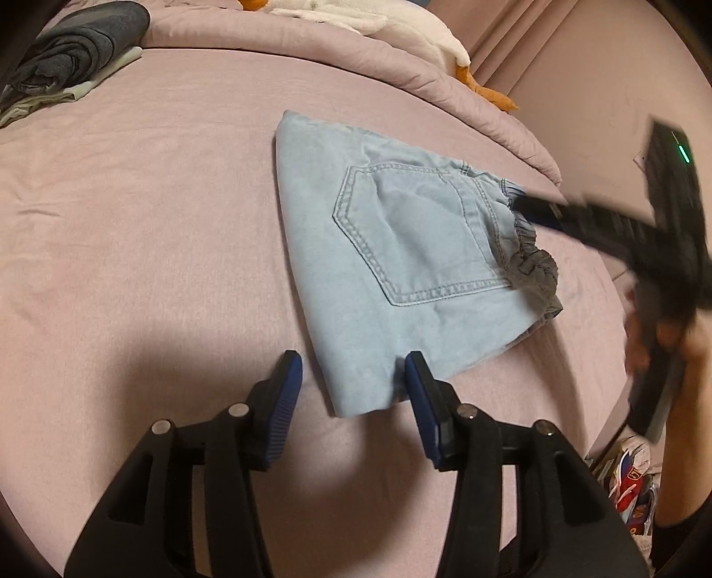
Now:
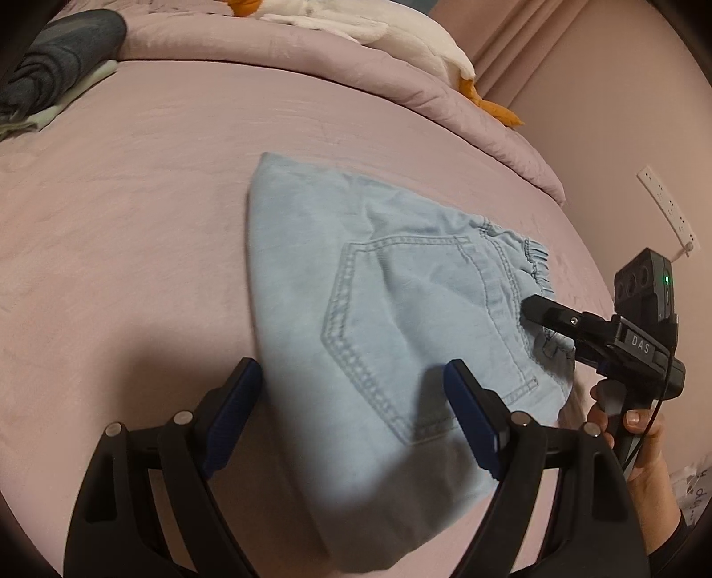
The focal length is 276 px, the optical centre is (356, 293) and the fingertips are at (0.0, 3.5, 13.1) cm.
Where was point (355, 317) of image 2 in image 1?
[355, 207]
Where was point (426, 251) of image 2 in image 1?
[411, 175]
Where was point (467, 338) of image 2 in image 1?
[442, 232]
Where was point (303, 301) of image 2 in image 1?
[318, 195]
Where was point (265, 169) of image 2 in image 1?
[287, 121]
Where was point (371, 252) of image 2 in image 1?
[368, 173]
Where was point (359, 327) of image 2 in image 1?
[358, 213]
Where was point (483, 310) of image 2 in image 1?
[461, 218]
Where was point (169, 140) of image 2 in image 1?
[203, 105]
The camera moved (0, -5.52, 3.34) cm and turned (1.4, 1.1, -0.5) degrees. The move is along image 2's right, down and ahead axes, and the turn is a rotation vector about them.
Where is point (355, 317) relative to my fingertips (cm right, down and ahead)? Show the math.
In image 1: (355, 207)
Lens distortion: small
Corrected for the turn = (355, 207) rotated by (-1.4, -1.1, 0.5) degrees = (350, 214)
Shift in y = 214 - 317 = -103 px
Pixels from centre = 214 - 293 = -79 px
Depth = (focal length * move down - pixels from centre * move ahead) / shift = (276 * (-5.52) - (-79) * 3.34) / (-103) = (-1523.52 - (-263.86)) / (-103) = -1259.66 / (-103) = 12.2 cm
Right of the camera = (x - centre x) * depth / focal length = (355 - 356) * 12.2 / 276 = 0.0 cm
Down from the camera = (y - centre y) * depth / focal length = (317 - 293) * 12.2 / 276 = 1.1 cm
Offset = (right, down, depth) - fingertips = (0.0, 1.1, 12.2) - (0.0, 3.5, 13.1) = (0.0, -2.4, -0.9) cm
Would the fingertips close on that exact spot? no
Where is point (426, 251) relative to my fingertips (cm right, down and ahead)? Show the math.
In image 1: (411, 175)
Lens distortion: too large to triangulate
Depth by eye ~ 14.9 cm
Right of the camera = (x - centre x) * depth / focal length = (426 - 356) * 14.9 / 276 = 3.8 cm
Down from the camera = (y - centre y) * depth / focal length = (251 - 293) * 14.9 / 276 = -2.3 cm
Offset = (right, down, depth) - fingertips = (3.8, -2.3, 14.9) - (0.0, 3.5, 13.1) = (3.8, -5.8, 1.8) cm
Would the fingertips close on that exact spot? no
